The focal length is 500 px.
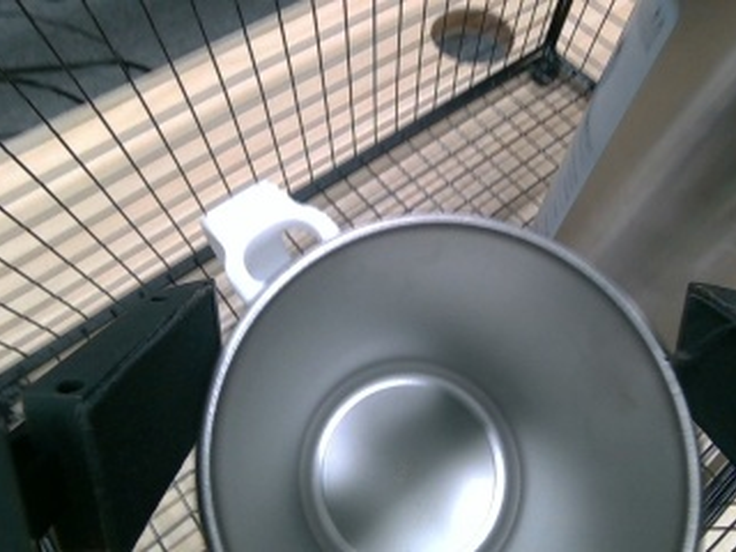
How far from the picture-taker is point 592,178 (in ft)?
0.385

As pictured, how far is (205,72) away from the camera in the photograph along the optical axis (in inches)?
11.15

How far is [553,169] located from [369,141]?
95mm

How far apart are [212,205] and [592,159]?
7.11 inches

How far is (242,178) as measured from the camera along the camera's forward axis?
0.822 feet

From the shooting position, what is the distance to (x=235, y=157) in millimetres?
256

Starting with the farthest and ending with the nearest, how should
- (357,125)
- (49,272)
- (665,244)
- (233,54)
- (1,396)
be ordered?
(233,54) → (357,125) → (49,272) → (1,396) → (665,244)

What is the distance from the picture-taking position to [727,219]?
9.1cm

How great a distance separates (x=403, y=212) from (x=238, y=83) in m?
0.122

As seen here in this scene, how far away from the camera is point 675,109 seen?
0.088 meters

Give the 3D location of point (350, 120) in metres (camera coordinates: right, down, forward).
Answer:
(-0.009, -0.081, 0.263)

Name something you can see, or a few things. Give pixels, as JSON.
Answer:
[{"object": "steel cup", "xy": [445, 399]}, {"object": "white handle", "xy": [261, 235]}]

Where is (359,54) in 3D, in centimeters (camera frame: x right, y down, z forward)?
(-0.4, -12.7, 28.6)

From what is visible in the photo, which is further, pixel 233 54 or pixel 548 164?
pixel 233 54

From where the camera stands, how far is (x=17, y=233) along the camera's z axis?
241 millimetres

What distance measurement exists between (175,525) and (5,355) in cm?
10.3

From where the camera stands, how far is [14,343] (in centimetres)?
21.8

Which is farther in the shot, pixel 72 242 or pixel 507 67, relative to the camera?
pixel 507 67
